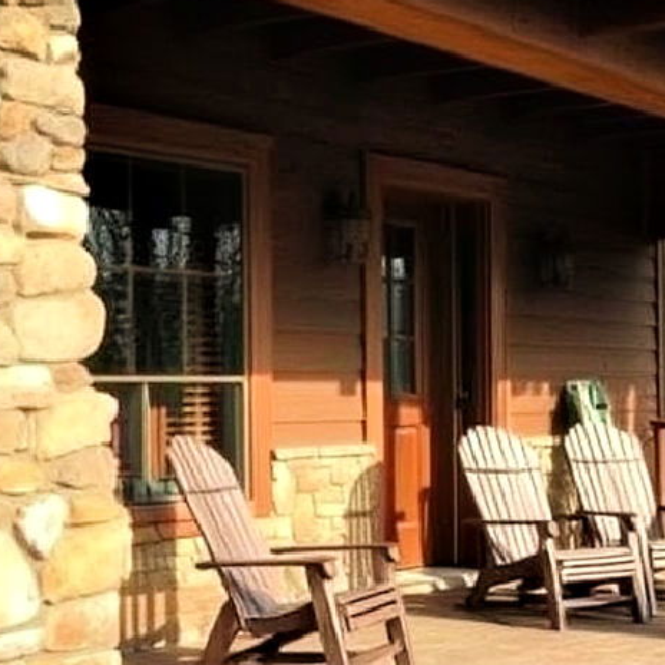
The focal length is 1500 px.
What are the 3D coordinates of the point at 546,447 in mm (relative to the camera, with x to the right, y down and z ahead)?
(1200, 649, 8432)

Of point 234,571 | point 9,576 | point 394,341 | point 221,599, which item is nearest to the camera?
point 9,576

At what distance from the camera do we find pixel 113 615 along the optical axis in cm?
293

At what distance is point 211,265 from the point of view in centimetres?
641

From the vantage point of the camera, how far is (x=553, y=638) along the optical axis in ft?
21.3

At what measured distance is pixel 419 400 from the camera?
26.3 ft

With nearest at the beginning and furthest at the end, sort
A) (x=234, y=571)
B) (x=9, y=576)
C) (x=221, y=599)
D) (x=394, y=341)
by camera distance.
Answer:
(x=9, y=576)
(x=234, y=571)
(x=221, y=599)
(x=394, y=341)

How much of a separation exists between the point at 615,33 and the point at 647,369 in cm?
463

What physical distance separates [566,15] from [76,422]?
8.61 ft

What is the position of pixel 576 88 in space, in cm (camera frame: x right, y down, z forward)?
(88, -88, 546)

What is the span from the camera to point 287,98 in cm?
676

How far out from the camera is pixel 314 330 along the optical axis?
694 cm

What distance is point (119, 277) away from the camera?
6.04m

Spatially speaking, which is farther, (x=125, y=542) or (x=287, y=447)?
(x=287, y=447)

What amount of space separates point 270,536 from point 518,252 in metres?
2.45

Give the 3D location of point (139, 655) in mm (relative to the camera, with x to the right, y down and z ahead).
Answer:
(-773, 1297, 5968)

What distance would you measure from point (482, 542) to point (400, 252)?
163 cm

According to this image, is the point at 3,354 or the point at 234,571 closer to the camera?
the point at 3,354

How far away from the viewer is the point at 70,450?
2887mm

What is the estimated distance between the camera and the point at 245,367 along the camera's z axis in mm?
6495

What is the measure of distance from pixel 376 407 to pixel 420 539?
102 centimetres

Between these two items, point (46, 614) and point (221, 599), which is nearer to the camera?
point (46, 614)

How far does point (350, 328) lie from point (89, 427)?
4260mm
